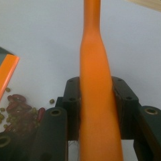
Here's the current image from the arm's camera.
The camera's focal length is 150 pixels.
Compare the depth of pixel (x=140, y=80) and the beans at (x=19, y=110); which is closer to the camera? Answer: beans at (x=19, y=110)
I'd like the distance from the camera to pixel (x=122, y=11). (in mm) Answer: 284
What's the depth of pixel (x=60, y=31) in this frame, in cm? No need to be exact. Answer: 25
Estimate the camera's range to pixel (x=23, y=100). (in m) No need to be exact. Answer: 0.16
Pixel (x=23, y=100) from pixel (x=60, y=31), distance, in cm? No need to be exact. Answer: 14
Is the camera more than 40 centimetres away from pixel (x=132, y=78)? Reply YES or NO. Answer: NO
